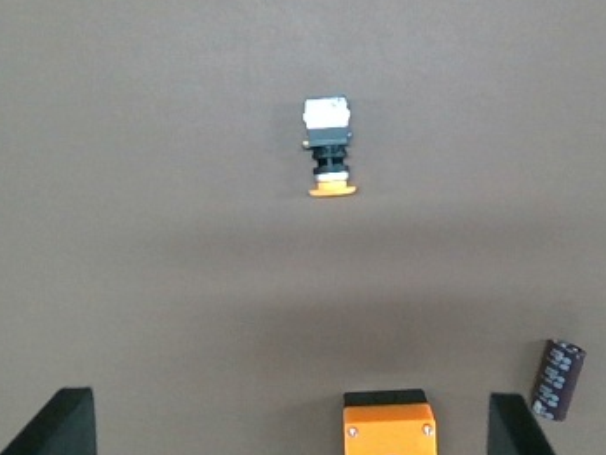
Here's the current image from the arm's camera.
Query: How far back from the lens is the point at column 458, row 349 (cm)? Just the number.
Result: 59.1
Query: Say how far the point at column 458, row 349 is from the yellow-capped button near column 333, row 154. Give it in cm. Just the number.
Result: 20.4
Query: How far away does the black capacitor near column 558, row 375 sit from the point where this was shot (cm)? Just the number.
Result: 57.2
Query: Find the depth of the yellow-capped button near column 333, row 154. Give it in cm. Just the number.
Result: 54.3
